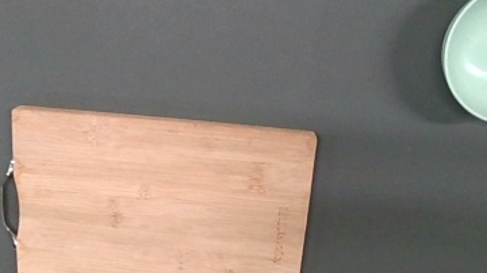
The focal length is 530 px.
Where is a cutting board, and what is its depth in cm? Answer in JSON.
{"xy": [165, 216], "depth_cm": 58.6}
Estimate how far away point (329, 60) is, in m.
0.540
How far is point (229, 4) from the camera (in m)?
0.535
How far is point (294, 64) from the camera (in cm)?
54.4
